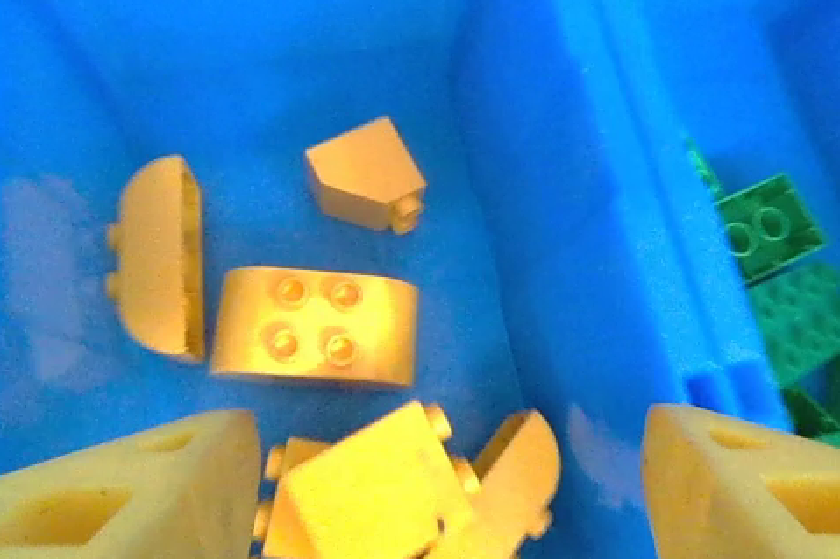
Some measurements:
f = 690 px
**Question:** Is the yellow lego seen at 365,177 narrow enough relative to a 3 in gripper opening? Write 1 for yes and 0 for no.
**Answer:** 1

**Question:** To get to the yellow lego seen at 365,177, what vertical direction in the photo does the orange-yellow lego seen at 155,286 need to move in?
**Answer:** up

**Question:** Could you check if the orange-yellow lego seen at 155,286 is to the left or right of the yellow lego seen at 365,177 in this image?
**Answer:** left

